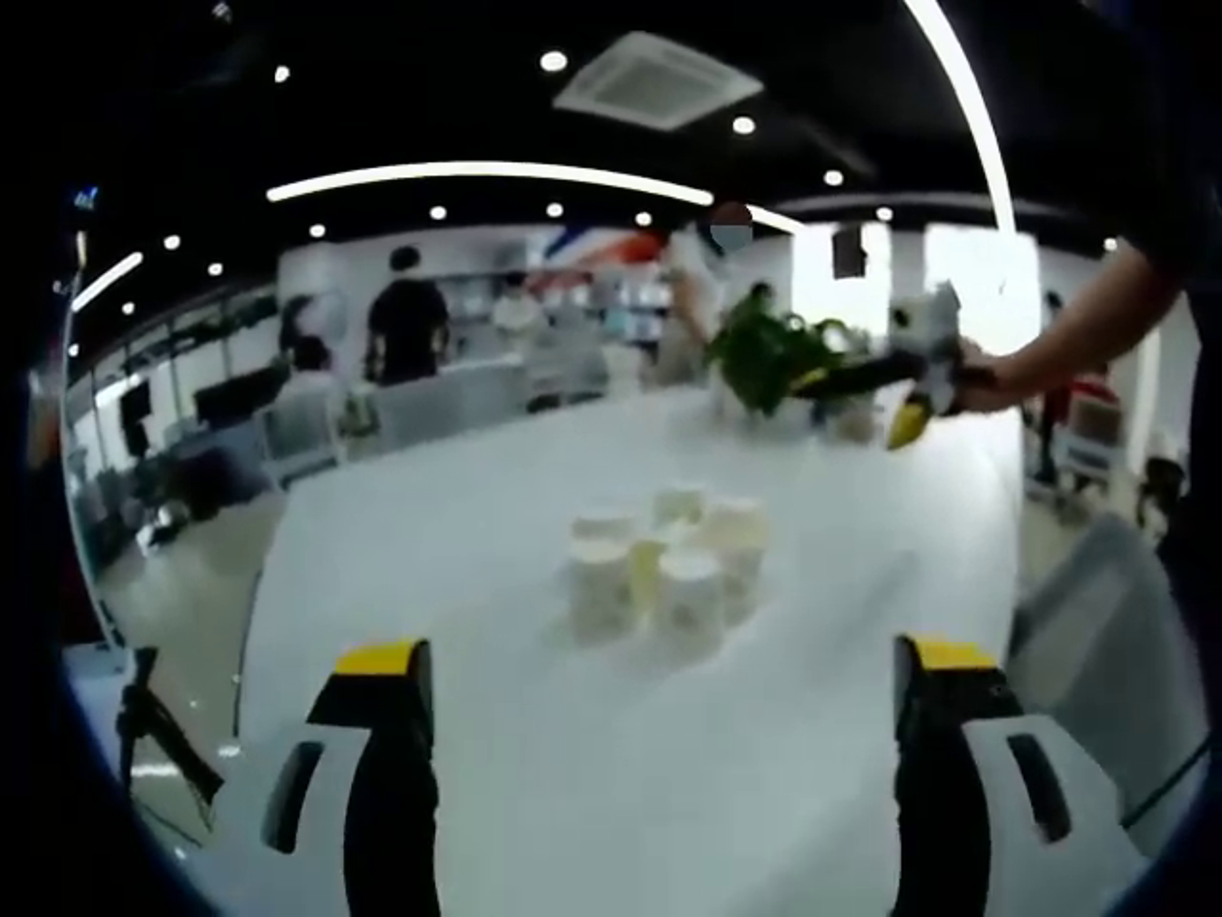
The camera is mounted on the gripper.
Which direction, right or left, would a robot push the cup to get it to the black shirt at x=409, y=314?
left
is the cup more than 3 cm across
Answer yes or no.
yes
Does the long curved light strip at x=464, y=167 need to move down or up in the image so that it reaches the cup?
down
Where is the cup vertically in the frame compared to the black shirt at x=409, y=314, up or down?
down
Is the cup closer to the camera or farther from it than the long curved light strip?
closer
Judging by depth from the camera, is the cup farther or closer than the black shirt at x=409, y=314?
closer
